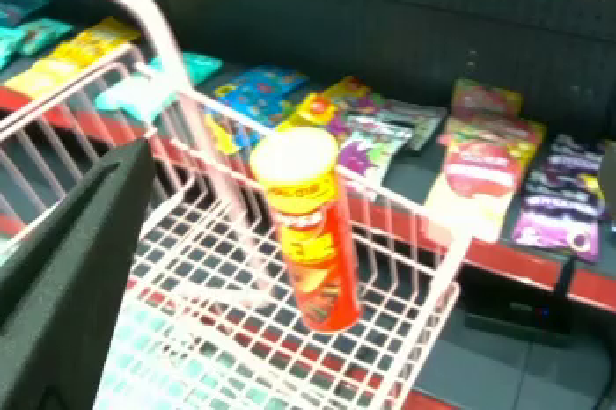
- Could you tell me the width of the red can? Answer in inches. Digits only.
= 2.4
